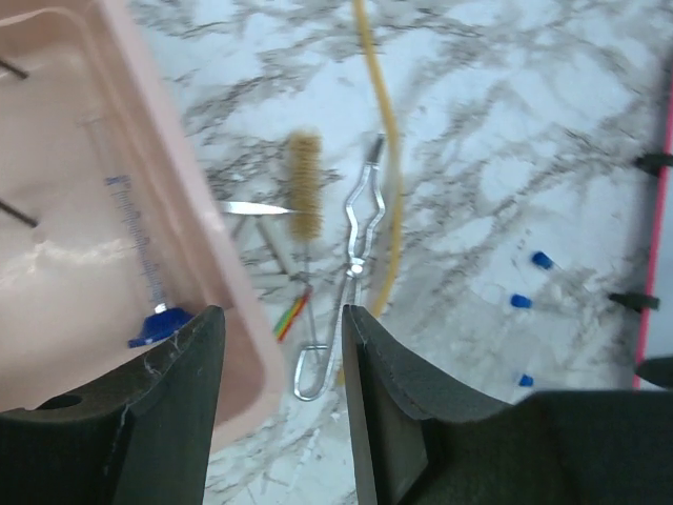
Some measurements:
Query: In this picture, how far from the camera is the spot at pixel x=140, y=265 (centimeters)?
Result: The camera is 33.7 centimeters from the spot at pixel x=140, y=265.
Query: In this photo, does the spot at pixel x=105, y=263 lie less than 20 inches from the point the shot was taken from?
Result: yes
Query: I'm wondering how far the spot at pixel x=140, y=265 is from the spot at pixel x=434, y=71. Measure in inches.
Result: Somewhere around 12.4 inches.
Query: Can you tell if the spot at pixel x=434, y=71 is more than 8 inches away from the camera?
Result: yes
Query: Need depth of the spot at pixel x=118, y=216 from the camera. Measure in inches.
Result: 13.0 inches.
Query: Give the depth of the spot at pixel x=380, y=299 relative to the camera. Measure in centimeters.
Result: About 40.2 centimeters.
